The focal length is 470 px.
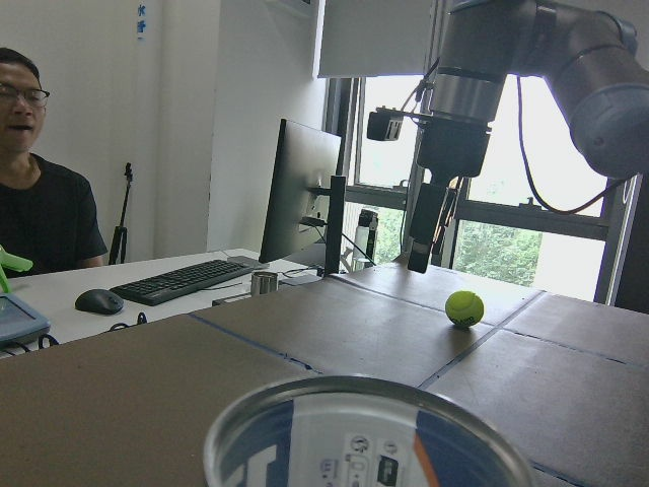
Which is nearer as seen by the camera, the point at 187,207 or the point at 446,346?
the point at 446,346

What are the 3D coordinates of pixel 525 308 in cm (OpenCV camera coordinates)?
(43.4, 13.6, 102.0)

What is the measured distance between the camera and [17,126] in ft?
3.969

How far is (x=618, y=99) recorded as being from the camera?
0.402 meters

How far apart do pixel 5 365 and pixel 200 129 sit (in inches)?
78.69

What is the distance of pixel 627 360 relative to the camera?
770 millimetres

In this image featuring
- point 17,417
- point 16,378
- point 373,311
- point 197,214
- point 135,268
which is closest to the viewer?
point 17,417

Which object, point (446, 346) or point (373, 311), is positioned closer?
point (446, 346)

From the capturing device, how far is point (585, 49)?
1.428 ft

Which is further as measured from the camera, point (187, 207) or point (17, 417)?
point (187, 207)

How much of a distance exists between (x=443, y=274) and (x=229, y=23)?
1.762 meters

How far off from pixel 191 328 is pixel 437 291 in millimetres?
584

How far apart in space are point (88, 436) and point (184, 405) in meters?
0.098

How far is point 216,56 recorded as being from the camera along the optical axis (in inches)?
90.06

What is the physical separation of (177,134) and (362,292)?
5.975ft

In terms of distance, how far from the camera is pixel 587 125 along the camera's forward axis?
42.0cm

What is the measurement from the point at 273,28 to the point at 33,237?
1799 millimetres

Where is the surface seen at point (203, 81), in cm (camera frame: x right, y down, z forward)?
(-60.6, -81.9, 234.8)

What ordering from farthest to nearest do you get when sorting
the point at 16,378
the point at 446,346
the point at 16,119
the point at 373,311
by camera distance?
the point at 16,119 > the point at 373,311 > the point at 446,346 > the point at 16,378

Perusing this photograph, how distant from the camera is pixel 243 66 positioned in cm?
244.8

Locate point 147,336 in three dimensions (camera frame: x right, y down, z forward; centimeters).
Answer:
(-25.6, 13.0, 67.9)

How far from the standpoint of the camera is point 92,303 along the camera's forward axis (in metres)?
1.027

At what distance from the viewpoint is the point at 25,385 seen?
51.8cm
